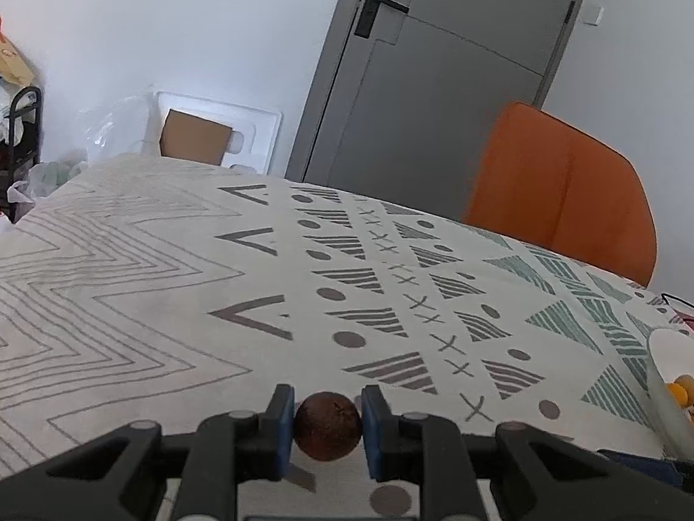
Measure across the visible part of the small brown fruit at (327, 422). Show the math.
Real size ≈ 2.2 cm
Edge pixels: (327, 391), (327, 462)
Size in pixels = 462 − 391 = 71 px
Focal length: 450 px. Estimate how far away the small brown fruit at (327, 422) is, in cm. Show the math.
Depth = focal length × real size / size in pixels = 450 × 2.2 / 71 = 13.9 cm
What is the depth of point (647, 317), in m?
0.428
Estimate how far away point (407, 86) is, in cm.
147.0
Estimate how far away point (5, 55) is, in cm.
109.6
